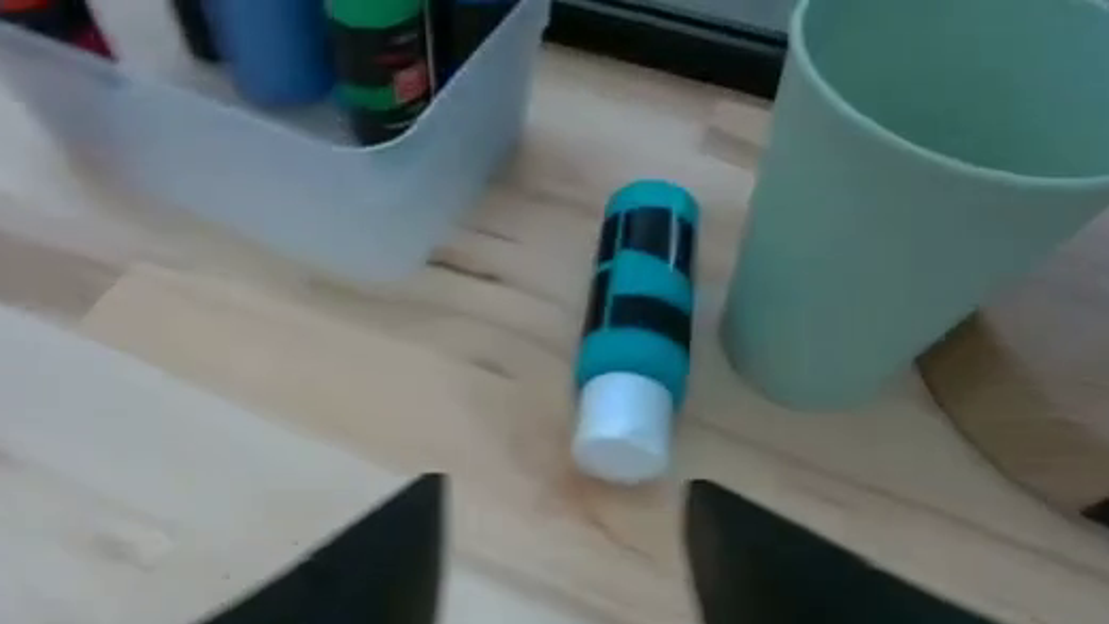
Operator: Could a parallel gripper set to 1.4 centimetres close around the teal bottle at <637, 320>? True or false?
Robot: False
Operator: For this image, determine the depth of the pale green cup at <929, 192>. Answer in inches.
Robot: Approx. 5.5 inches
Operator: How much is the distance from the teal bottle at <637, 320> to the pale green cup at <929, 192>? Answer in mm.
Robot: Approx. 79 millimetres
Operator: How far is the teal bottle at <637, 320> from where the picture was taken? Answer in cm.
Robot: Approx. 19.9 centimetres
